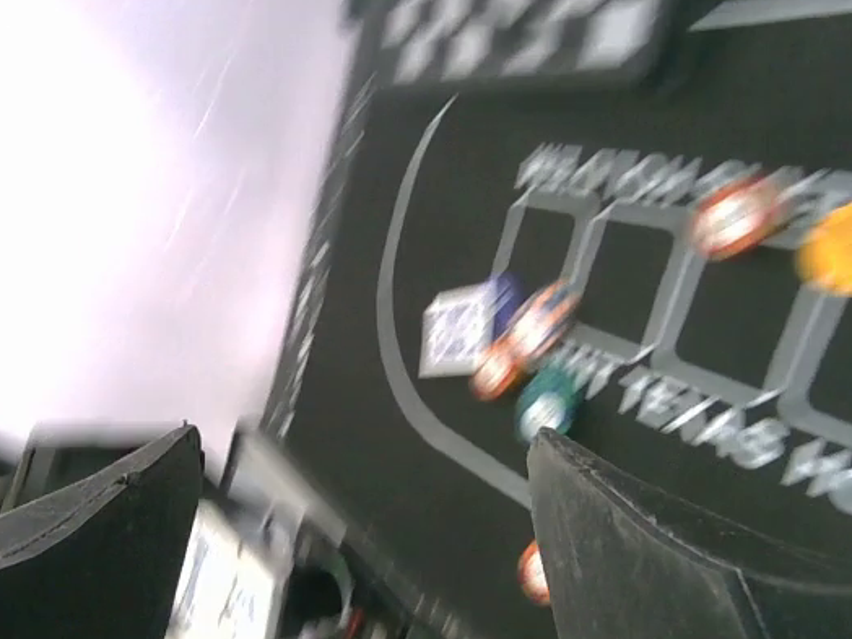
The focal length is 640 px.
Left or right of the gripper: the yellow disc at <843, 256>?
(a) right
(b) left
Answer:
a
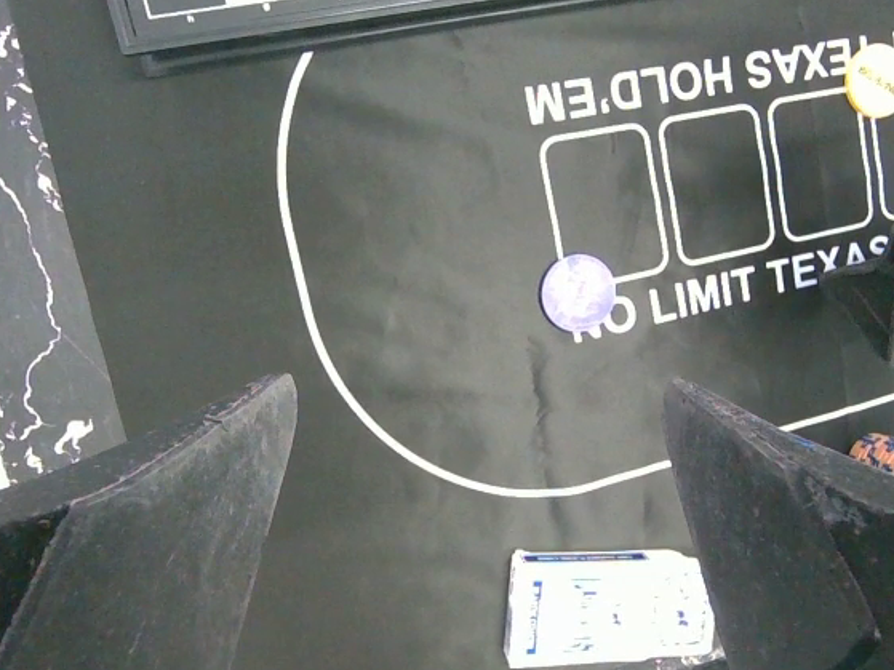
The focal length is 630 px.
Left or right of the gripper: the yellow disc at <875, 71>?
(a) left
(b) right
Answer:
b
